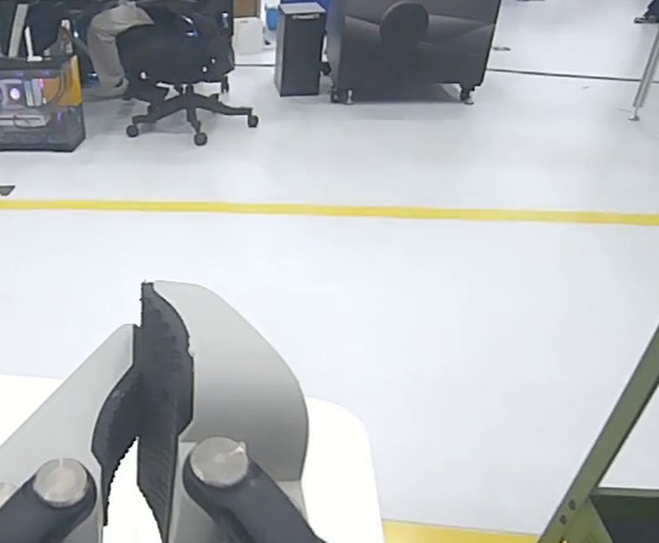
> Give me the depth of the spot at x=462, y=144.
about 3.04 meters
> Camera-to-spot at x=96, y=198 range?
about 2.26 meters
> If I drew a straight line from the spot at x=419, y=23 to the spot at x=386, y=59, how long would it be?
about 0.23 meters
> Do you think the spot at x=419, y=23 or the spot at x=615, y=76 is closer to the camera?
the spot at x=419, y=23
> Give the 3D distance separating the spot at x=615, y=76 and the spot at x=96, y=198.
about 3.47 meters
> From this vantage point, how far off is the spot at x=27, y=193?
about 2.25 meters
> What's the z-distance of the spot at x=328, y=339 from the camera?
about 1.64 meters
